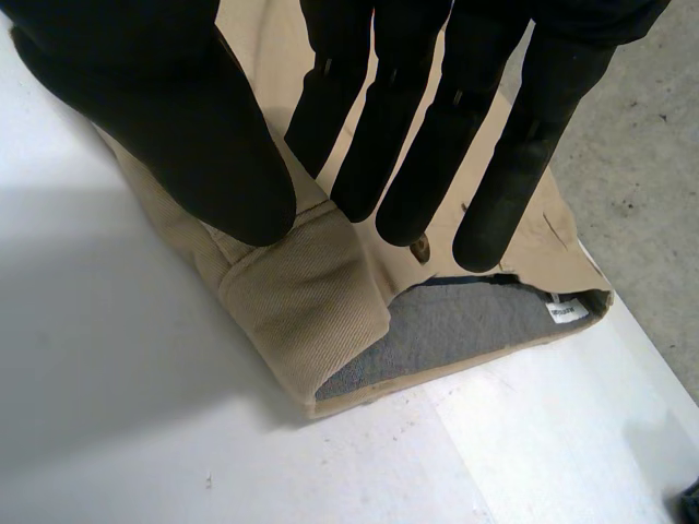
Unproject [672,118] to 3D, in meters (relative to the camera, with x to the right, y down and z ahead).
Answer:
(0.419, -0.180, 0.546)

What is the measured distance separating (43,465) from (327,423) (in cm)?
7.6

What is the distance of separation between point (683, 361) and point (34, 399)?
27.94 inches

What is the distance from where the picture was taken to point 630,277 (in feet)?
1.944

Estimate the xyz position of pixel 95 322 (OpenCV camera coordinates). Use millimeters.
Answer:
(-63, 16, 107)

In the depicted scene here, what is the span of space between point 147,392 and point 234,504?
1.37 inches

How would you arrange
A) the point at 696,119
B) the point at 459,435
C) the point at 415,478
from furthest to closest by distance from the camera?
the point at 696,119
the point at 459,435
the point at 415,478

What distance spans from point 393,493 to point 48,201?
5.35 inches

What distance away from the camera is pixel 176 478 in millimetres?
99

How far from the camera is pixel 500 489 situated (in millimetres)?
179

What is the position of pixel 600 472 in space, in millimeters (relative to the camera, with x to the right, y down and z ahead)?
(149, 125, 250)

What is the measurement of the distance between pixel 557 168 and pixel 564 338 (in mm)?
391

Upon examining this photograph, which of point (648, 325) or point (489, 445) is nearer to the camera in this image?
point (489, 445)

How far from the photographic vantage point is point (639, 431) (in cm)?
33.4

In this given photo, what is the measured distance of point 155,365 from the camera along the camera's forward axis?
0.111 metres

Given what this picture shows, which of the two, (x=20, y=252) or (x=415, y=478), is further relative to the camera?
(x=415, y=478)

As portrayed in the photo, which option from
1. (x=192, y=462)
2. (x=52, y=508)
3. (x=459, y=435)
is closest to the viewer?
(x=52, y=508)

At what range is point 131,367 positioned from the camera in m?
0.107

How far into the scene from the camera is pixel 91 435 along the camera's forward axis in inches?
3.71

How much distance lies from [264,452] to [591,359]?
1.055 feet

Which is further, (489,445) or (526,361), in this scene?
(526,361)

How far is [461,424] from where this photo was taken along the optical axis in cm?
18.6

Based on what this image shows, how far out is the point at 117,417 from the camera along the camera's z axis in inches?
3.90
